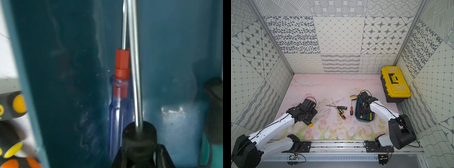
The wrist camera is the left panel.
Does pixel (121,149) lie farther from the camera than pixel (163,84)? No.
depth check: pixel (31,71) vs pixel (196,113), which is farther Pixel (196,113).
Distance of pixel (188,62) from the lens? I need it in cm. About 10.4 cm.
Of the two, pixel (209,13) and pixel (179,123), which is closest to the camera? Pixel (209,13).
